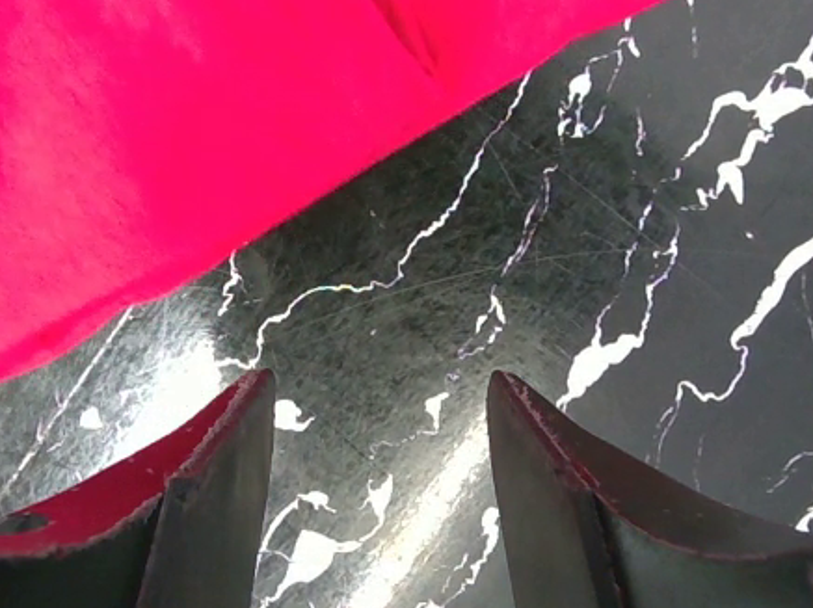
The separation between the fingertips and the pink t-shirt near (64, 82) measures 10.6 centimeters.
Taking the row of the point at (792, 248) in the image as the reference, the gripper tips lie below it.
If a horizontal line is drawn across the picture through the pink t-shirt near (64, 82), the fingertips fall below it.
